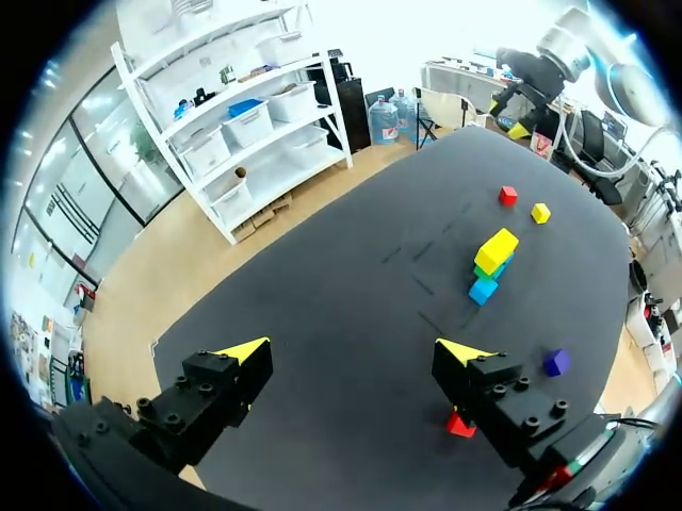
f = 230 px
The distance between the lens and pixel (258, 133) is 113 cm.
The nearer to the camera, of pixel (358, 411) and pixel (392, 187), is pixel (358, 411).
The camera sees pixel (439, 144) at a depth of 54 cm.
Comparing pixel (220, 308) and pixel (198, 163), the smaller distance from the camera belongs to pixel (220, 308).
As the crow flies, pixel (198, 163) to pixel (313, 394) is 133 cm.
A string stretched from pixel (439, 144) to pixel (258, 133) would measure 110 cm.
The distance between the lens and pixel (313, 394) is 26 cm.
